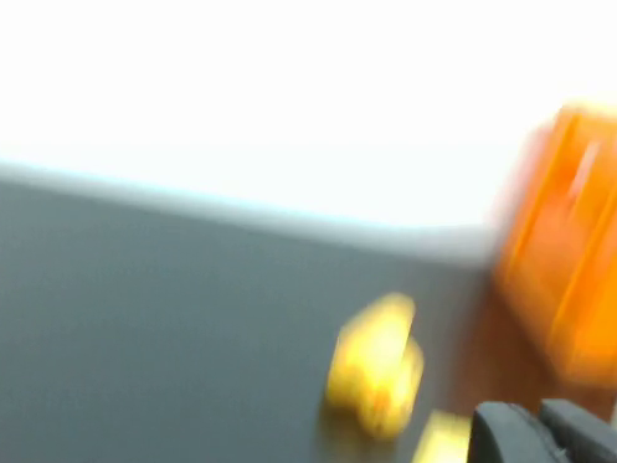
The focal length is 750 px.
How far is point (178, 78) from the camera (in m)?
0.558
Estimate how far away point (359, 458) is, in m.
0.377
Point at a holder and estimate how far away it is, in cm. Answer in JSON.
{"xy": [581, 260], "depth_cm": 48.3}
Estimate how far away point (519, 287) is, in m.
0.562
